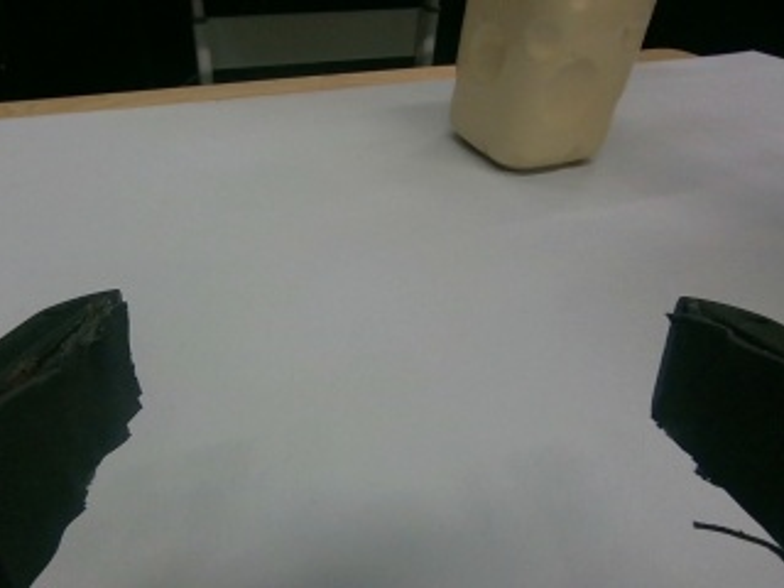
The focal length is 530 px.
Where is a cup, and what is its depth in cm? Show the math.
Location: (545, 74)
Edge pixels: (456, 85), (625, 85)
Size in the image = 625 - 456 = 169 px
Actual size ≈ 9.8 cm
Distance from the camera = focal length × actual size / size in the image = 530 × 9.8 / 169 = 30.7 cm
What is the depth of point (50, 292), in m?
0.228
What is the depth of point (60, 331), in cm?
7.3
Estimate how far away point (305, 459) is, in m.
0.170
